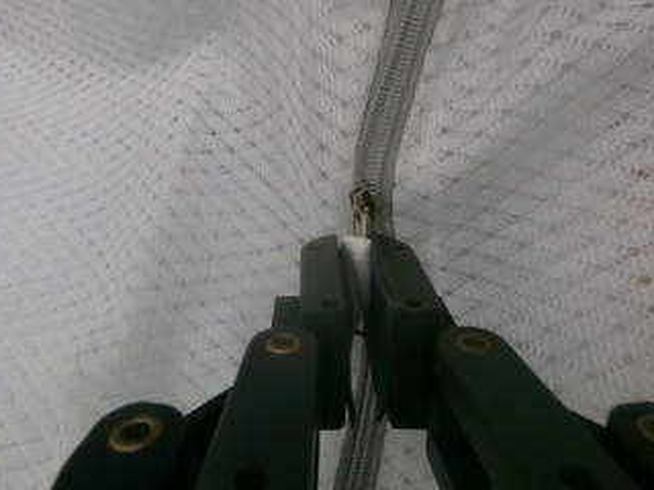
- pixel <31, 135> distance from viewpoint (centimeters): 17.5
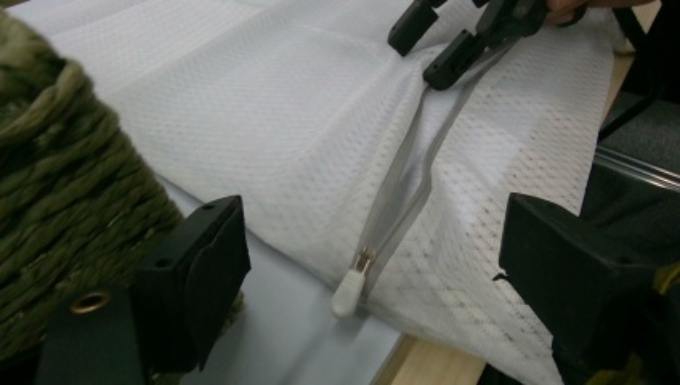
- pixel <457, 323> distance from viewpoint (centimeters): 14.5
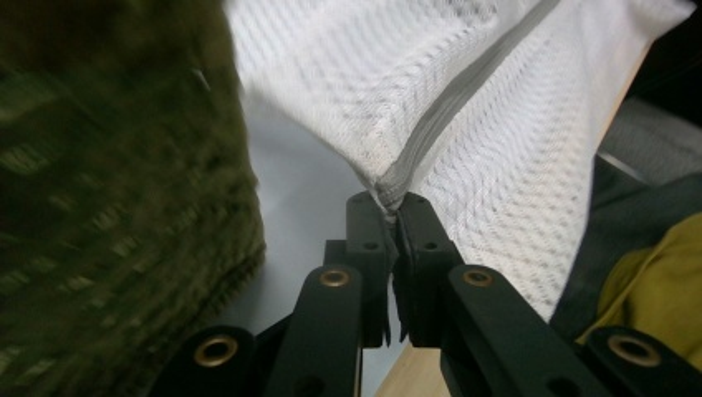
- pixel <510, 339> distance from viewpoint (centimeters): 5.4
